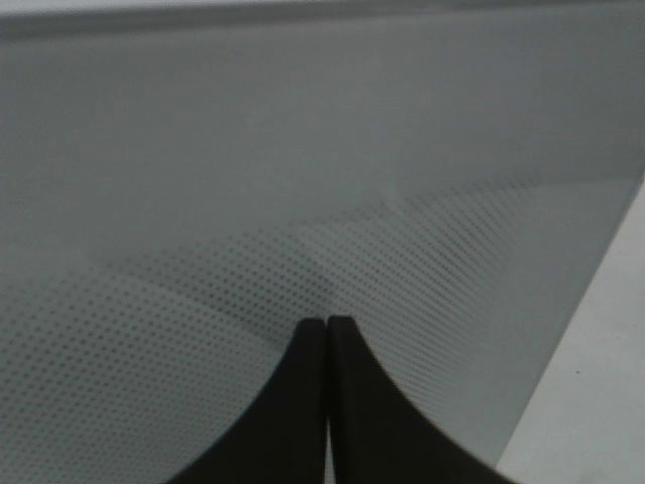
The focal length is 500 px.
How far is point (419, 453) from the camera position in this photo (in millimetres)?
67

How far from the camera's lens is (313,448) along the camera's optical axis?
0.070 metres

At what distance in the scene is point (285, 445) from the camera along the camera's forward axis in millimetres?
70

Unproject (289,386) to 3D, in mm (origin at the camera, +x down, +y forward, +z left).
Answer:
(29, 86, 5)

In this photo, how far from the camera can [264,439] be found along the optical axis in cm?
7.1

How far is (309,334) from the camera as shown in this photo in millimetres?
106

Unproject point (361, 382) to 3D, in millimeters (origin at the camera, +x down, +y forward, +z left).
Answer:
(28, 87, -7)

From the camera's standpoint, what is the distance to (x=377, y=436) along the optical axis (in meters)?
0.072

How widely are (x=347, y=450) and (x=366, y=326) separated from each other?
0.082m

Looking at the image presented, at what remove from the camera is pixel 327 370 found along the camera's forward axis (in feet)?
0.322

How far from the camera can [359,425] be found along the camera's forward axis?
0.075m

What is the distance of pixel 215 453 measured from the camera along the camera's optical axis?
6.8 centimetres

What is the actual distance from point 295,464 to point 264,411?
1.5cm

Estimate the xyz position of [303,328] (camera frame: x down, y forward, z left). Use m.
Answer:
(0.024, 0.109, 0.004)
